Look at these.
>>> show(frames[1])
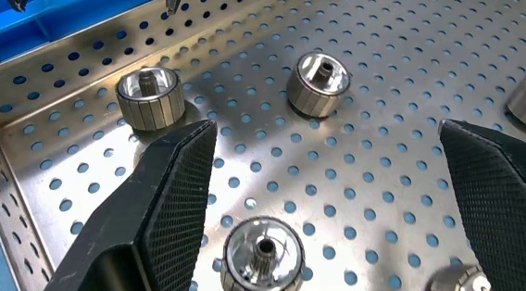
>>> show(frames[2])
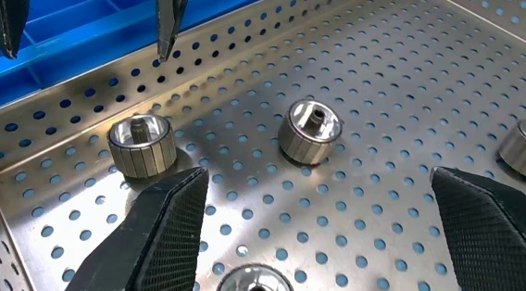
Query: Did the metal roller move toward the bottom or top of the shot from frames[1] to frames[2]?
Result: bottom
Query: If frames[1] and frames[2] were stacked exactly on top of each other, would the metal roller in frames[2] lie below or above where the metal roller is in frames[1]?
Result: below
